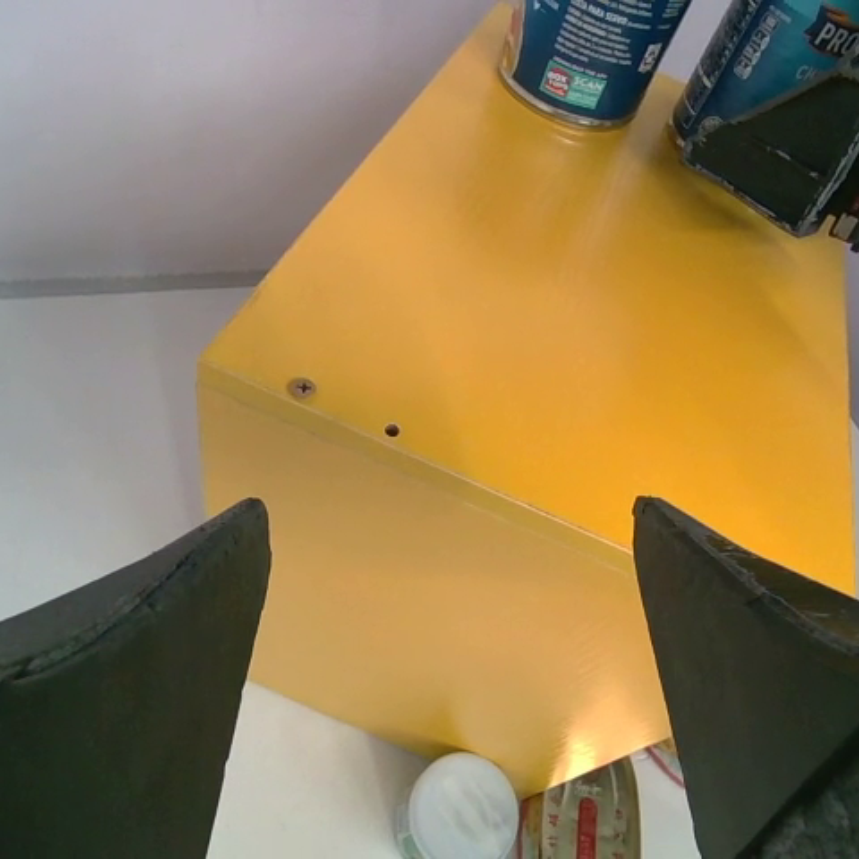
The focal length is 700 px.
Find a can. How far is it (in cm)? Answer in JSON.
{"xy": [580, 58], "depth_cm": 34.2}
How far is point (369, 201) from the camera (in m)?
0.293
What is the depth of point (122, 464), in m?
0.567
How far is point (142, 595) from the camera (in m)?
0.093
